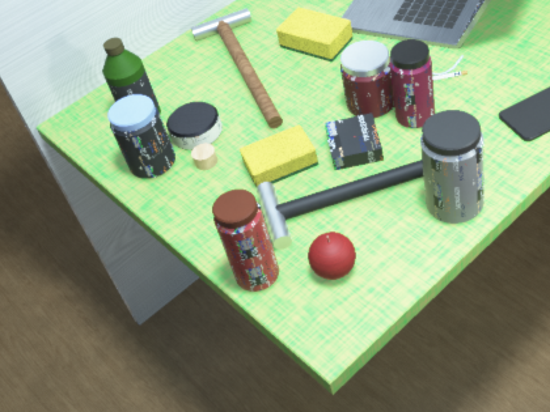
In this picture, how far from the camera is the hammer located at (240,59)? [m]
1.41m
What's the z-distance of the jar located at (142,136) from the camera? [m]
1.22m
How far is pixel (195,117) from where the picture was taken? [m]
1.31m
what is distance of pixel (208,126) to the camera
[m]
1.29m
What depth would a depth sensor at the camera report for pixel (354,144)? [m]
1.21m
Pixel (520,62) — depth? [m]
1.31m
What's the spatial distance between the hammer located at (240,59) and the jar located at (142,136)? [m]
0.28m
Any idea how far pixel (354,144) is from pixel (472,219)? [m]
0.22m
